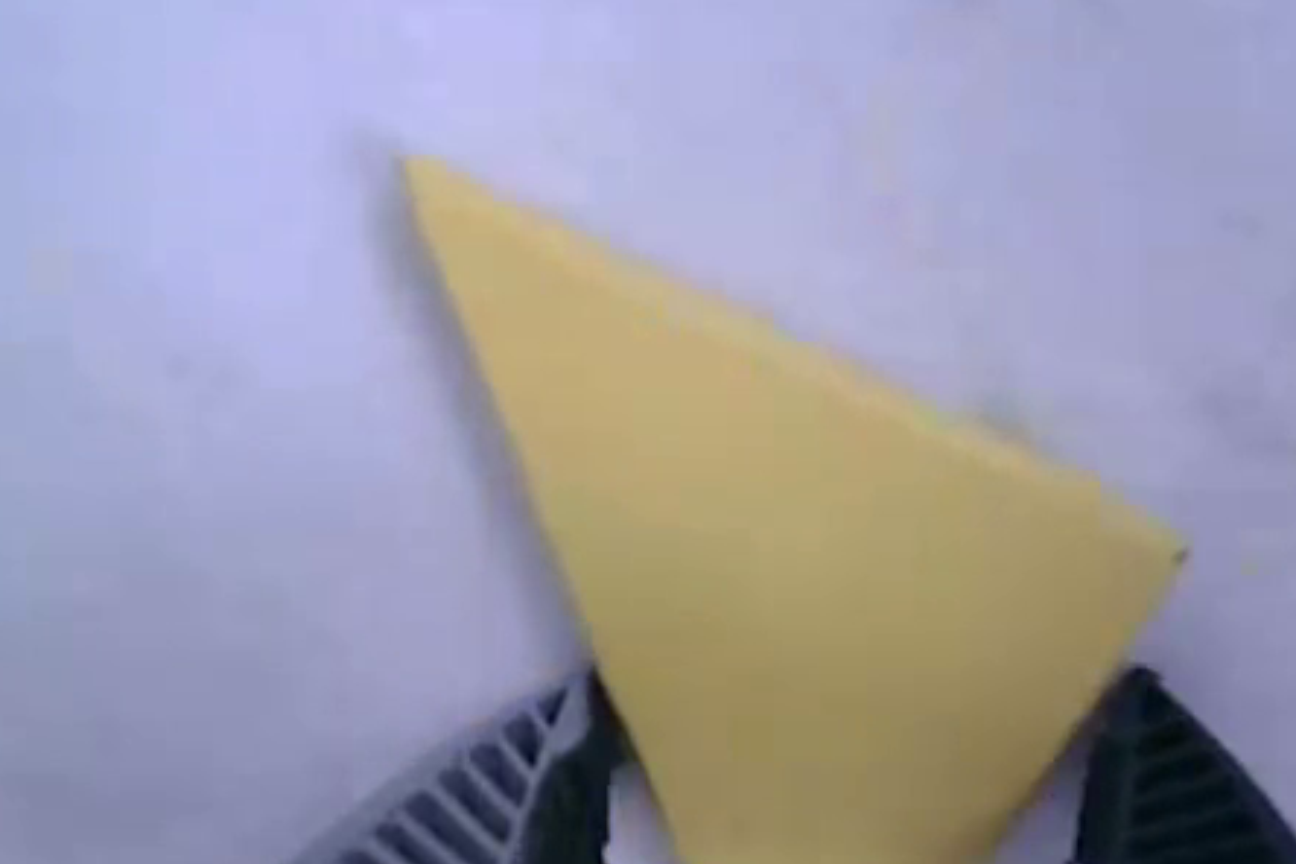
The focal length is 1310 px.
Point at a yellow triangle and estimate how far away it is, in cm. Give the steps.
Pixel: (859, 611)
Opposite edges: (596, 653), (1059, 467)
Size in the image = √((1059 - 596)² + (653 - 467)²) = 499 px
Physical size ≈ 4.4 cm
Distance = focal length × physical size / size in the image = 1310 × 4.4 / 499 = 11.6 cm
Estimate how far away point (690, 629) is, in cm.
11.8
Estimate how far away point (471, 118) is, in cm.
10.9
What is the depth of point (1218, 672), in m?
0.120
